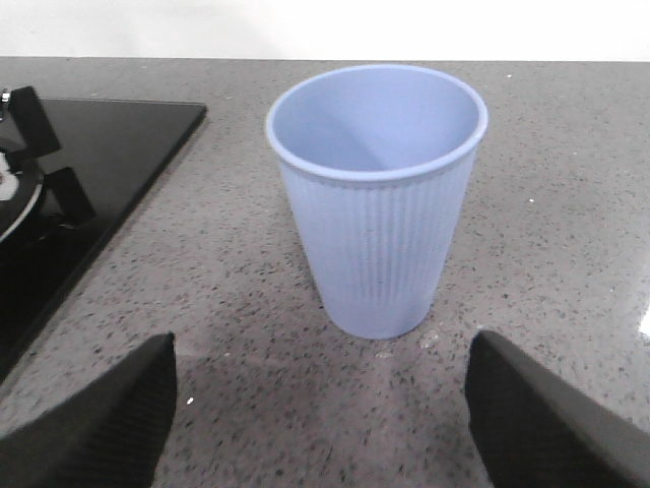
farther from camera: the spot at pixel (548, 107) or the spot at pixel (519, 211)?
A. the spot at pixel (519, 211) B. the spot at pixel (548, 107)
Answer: B
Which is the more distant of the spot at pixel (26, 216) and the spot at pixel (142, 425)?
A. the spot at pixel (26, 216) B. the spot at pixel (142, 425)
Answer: A
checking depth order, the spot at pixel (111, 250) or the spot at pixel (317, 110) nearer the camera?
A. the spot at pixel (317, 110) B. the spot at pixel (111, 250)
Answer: A
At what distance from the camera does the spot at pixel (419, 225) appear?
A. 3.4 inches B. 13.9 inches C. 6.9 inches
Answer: C
